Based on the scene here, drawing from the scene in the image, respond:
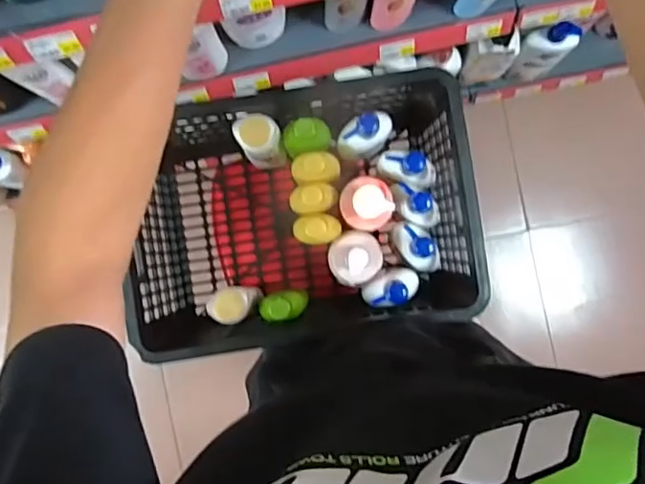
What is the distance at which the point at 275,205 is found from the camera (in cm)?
103.5

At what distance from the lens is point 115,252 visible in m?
0.34

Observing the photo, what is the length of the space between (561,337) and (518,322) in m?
0.14

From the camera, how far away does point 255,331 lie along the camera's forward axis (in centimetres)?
85.7

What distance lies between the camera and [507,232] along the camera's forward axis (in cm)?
148.4

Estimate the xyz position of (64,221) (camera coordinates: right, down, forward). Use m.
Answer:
(-0.141, -0.011, 0.312)

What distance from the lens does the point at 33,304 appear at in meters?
0.30

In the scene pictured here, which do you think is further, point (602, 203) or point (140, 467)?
point (602, 203)

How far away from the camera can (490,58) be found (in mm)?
1162

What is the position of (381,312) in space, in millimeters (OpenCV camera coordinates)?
(85, 102, 828)

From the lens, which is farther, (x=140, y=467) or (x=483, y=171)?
(x=483, y=171)

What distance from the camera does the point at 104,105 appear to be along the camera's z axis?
31.6 centimetres

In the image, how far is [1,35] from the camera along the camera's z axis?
0.67 meters

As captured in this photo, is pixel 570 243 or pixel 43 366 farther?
pixel 570 243

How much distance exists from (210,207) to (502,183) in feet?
2.60

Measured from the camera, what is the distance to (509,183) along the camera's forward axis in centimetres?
145.8

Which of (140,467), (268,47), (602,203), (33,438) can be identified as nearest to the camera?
(33,438)

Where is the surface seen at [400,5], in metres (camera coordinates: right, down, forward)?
(0.121, -0.369, 0.889)

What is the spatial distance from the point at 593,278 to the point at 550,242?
0.14 m

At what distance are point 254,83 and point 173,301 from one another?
39.9 centimetres

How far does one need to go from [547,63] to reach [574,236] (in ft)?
1.56

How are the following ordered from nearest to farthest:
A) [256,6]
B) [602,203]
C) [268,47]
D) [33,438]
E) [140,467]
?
[33,438]
[140,467]
[256,6]
[268,47]
[602,203]

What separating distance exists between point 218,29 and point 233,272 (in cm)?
41.6
